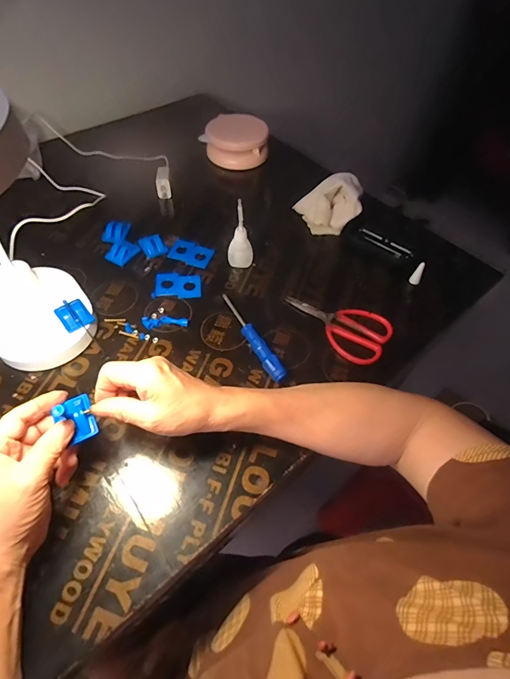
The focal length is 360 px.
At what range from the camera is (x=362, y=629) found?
23.3 centimetres

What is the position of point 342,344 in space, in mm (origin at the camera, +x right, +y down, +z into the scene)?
(114, 6, 470)

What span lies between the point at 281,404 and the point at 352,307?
217 millimetres

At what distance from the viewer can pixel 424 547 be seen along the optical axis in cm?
28.0

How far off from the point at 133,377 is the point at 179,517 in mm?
142

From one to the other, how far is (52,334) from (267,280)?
0.951ft

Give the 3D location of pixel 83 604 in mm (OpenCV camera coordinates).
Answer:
(-144, 223, 306)

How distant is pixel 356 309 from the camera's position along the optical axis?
1.643 ft

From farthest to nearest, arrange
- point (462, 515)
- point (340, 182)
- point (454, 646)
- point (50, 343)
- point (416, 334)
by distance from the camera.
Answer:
point (340, 182)
point (416, 334)
point (50, 343)
point (462, 515)
point (454, 646)

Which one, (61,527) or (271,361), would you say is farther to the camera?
(271,361)

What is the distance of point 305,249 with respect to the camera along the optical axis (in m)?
0.57

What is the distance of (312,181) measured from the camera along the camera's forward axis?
2.498 feet

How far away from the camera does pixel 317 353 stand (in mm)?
462

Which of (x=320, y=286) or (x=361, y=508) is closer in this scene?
(x=320, y=286)

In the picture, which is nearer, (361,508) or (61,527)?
(61,527)

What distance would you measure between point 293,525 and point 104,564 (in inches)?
35.90

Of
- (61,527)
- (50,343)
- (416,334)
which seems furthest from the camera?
(416,334)

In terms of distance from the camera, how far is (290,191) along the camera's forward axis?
31.68 inches

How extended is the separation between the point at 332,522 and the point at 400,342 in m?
0.84

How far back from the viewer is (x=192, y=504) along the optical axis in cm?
35.6

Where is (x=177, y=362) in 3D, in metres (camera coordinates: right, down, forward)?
(-0.096, 0.029, 0.454)

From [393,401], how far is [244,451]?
16.3 cm

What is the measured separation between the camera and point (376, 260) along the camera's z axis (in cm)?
55.9
